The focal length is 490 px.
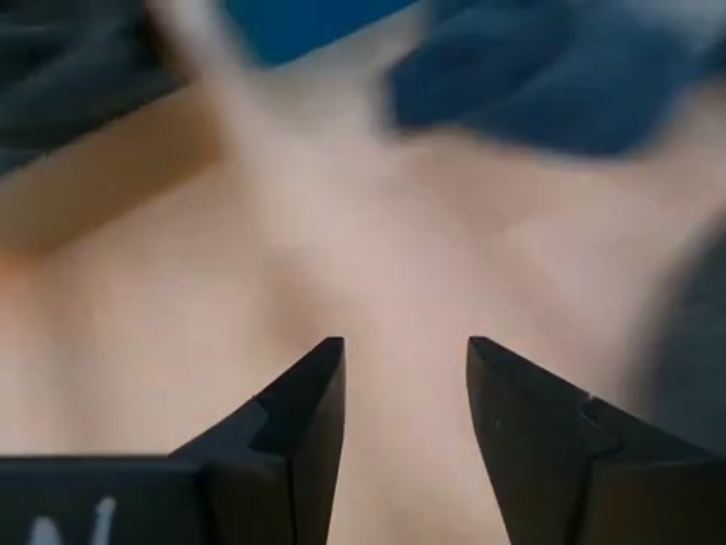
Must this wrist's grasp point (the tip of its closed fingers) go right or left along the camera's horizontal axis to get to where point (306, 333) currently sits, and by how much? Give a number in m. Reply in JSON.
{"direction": "left", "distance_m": 0.042}

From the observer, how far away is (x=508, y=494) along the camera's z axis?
0.274 feet

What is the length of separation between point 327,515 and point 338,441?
15 millimetres

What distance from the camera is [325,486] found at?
0.083 metres

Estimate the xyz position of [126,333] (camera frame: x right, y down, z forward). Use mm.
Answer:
(-141, 37, 291)

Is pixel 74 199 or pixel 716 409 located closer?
pixel 716 409

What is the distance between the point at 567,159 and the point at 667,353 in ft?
0.452

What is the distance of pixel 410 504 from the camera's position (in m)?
0.229

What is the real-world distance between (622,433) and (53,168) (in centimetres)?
31.2

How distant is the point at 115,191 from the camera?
314mm

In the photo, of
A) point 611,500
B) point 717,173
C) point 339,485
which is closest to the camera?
point 611,500

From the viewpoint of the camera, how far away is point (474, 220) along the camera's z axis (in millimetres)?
298

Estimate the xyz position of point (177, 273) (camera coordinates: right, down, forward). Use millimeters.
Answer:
(-116, 1, 307)

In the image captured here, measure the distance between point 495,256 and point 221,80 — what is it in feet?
0.844

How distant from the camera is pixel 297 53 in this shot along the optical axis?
0.387 meters

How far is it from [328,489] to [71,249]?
0.309 metres

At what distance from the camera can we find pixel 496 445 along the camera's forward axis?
0.287ft

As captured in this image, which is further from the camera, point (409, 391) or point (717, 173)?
point (717, 173)

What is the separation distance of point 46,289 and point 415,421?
248mm

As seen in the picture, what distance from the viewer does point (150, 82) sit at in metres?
0.281

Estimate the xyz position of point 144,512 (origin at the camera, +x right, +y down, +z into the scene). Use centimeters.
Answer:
(-1.6, 1.7, 3.5)

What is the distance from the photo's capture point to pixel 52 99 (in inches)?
10.51

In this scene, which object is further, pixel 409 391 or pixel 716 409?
pixel 409 391

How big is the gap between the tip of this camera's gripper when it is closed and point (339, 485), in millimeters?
153

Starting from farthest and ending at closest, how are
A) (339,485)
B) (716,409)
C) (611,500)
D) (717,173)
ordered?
(717,173)
(339,485)
(716,409)
(611,500)

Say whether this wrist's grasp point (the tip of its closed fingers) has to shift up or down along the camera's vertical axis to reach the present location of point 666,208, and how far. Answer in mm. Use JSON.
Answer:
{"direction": "up", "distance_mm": 58}

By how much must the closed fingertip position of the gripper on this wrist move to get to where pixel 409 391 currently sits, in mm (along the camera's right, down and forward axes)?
(14, 42, 145)
